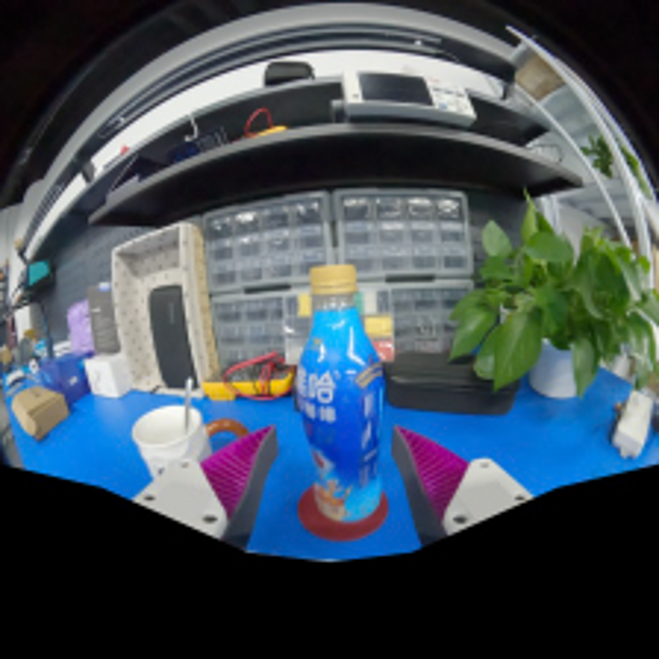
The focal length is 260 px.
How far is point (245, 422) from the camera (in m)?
0.373
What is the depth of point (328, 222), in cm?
46.0
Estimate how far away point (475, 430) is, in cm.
29.4
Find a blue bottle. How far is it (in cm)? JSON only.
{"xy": [339, 386], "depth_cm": 14.7}
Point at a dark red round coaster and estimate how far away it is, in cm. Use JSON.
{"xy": [310, 516], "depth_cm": 19.4}
